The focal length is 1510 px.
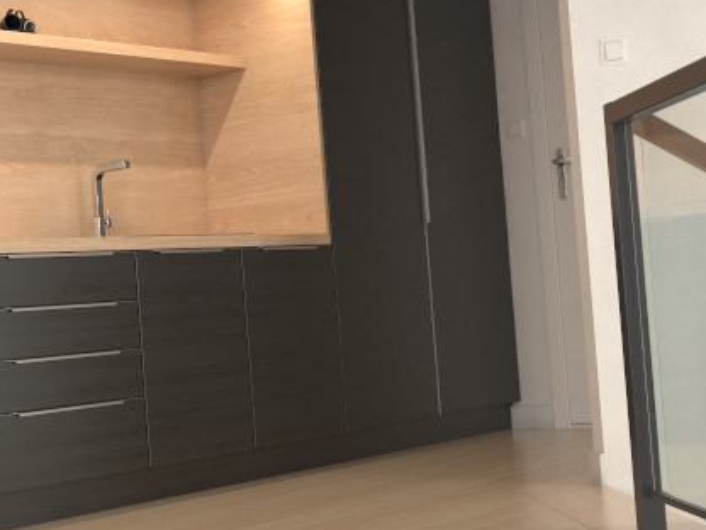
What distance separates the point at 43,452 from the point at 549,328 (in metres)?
2.64

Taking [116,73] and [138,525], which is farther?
[116,73]

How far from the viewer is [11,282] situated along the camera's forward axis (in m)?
4.37

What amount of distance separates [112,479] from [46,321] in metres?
0.58

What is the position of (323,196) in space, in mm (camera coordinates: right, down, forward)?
(-111, -253, 5540)

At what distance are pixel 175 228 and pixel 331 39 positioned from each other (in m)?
0.93

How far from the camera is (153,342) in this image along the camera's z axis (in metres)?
4.80

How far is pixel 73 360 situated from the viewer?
178 inches

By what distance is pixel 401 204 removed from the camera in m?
5.91

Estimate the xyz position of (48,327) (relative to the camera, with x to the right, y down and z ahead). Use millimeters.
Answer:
(-913, 186, 4466)

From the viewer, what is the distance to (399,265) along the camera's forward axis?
5.87 meters

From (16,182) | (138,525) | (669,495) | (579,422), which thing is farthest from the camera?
(579,422)

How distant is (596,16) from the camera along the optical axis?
4479 millimetres

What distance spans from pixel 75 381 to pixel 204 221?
147cm

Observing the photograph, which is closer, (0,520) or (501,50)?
(0,520)

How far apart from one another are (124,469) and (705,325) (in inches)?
87.6

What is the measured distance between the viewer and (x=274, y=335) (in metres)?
5.26

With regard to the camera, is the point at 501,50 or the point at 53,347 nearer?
the point at 53,347

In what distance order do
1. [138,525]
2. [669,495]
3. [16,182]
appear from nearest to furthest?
[669,495] < [138,525] < [16,182]

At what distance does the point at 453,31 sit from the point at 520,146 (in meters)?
0.58

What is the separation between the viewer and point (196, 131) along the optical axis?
588 cm

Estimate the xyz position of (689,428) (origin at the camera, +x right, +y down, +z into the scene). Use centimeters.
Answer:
(69, 34, 315)

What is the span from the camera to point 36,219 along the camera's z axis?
522 centimetres
